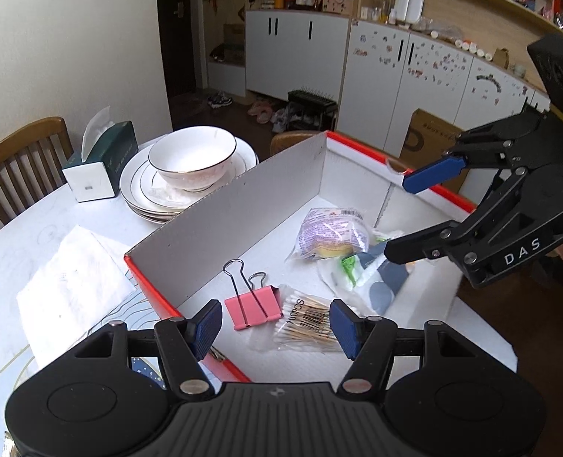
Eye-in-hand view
Query: the camera and the purple snack packet at (331, 229) less than 40 centimetres apart? Answer yes or no.
Result: Yes
Query: Who's closer to the camera, the green-and-grey tissue pack at (372, 281) or the green tissue box at (102, 159)?
Result: The green-and-grey tissue pack, I think.
Query: i need the depth for the surface at (152, 62)
Result: The camera is 95.9 centimetres from the surface at (152, 62).
Query: Quick one: depth of the surface at (452, 154)?
Result: 18.3 centimetres or so.
Query: Which is closer to the camera if you compare the pink binder clip at (252, 307) and the surface at (238, 9)?
Result: The pink binder clip at (252, 307), it seems.
